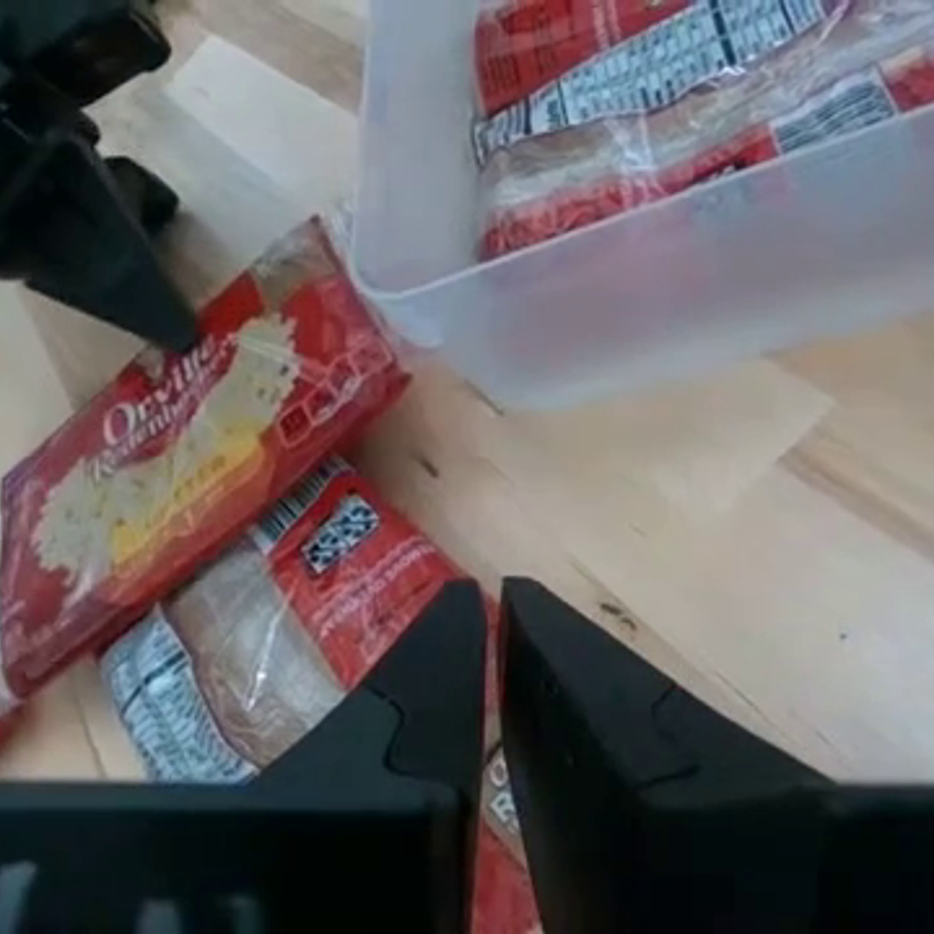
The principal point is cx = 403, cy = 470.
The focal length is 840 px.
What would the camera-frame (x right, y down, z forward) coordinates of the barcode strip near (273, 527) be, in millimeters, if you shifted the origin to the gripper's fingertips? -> (-51, -3, 135)
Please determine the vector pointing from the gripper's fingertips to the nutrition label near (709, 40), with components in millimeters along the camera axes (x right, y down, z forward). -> (83, -155, 154)
